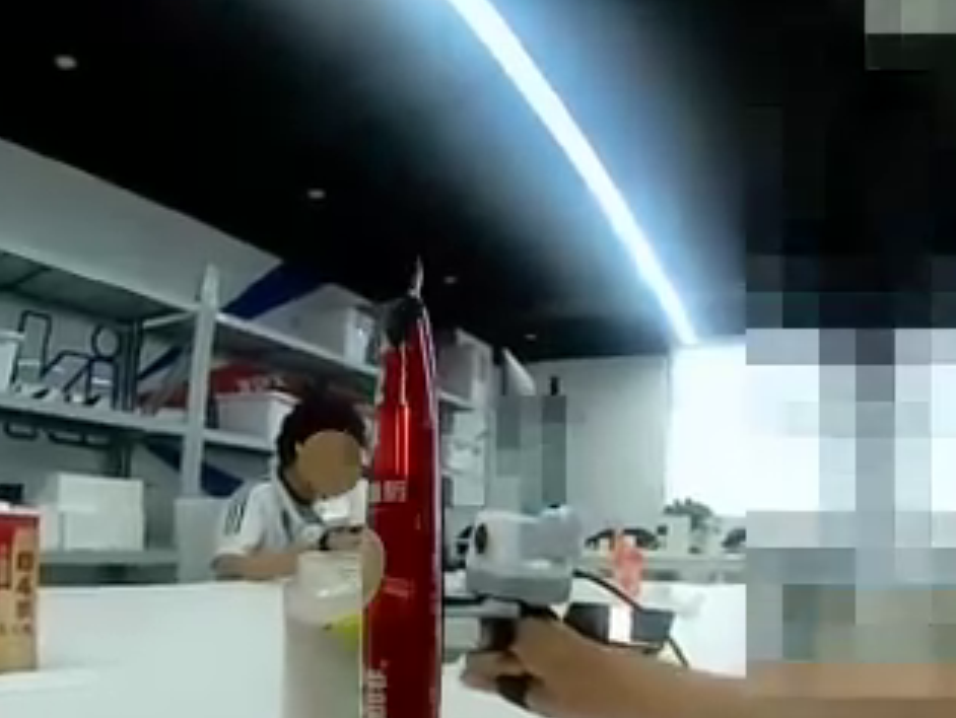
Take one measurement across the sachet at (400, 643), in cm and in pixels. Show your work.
True span ≈ 1.2 cm
Opposite edges: (363, 643), (439, 645)
Apparent span = √((439 - 363)² + (645 - 643)²) = 76 px
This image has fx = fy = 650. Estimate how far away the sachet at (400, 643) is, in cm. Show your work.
Depth = focal length × true span / apparent span = 650 × 1.2 / 76 = 10.3 cm
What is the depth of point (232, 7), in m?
1.97
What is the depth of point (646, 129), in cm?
274.5
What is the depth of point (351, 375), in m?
3.90
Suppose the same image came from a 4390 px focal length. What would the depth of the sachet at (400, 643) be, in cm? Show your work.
Depth = focal length × true span / apparent span = 4390 × 1.2 / 76 = 69.3 cm
